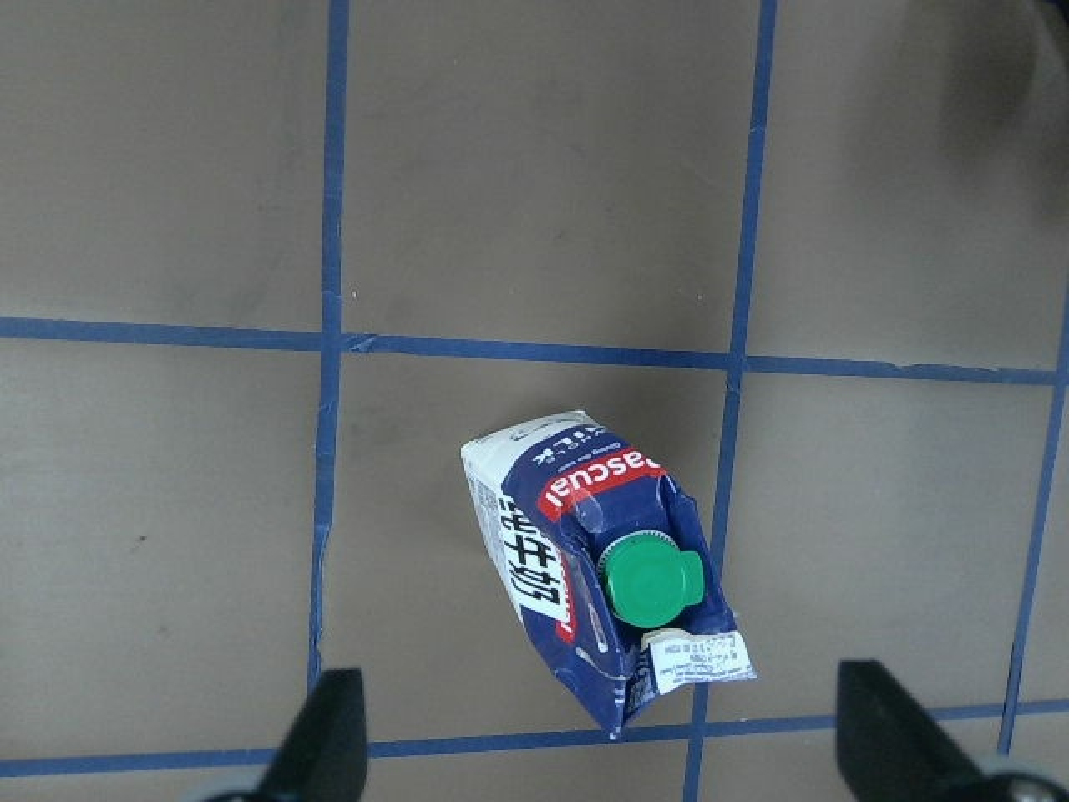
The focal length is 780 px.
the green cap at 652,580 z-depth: 11 in
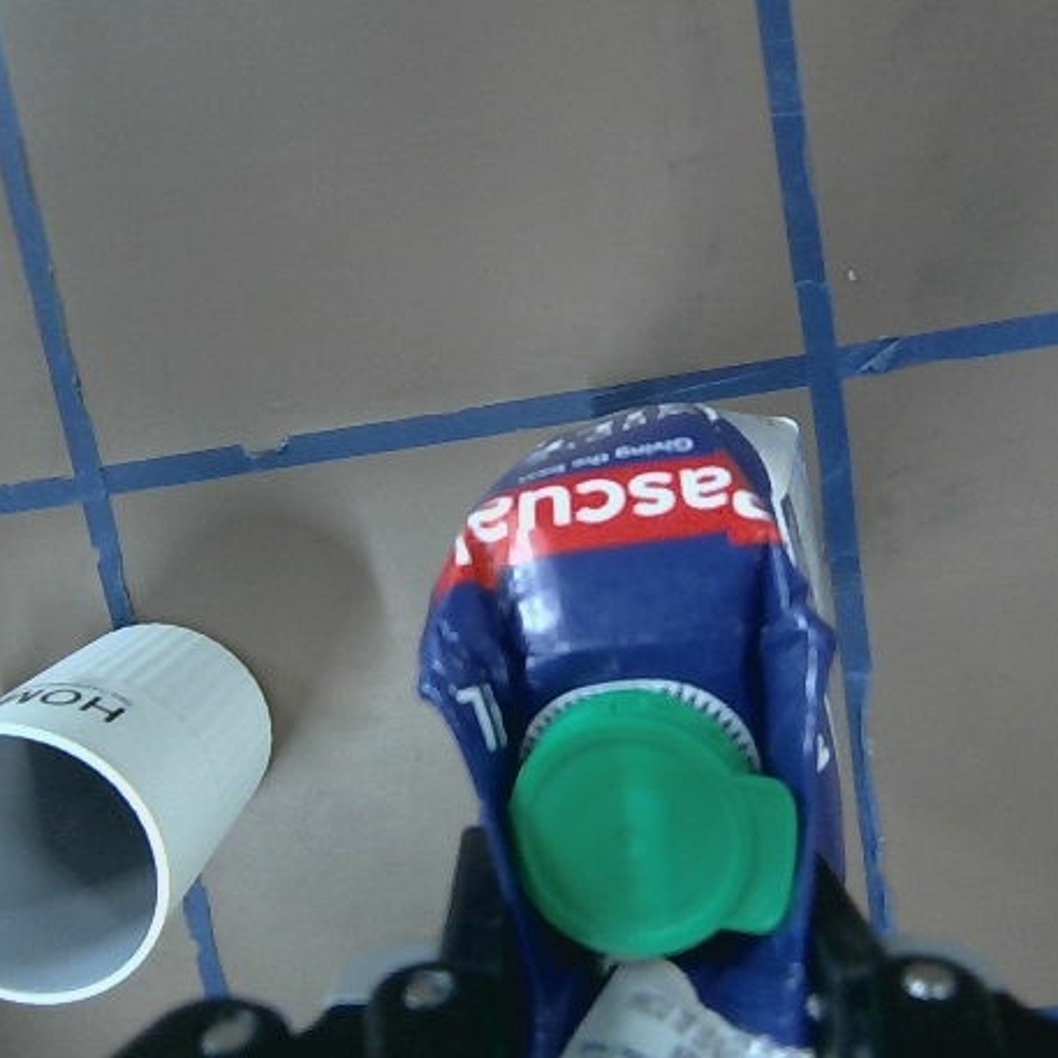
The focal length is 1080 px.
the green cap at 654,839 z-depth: 5 in
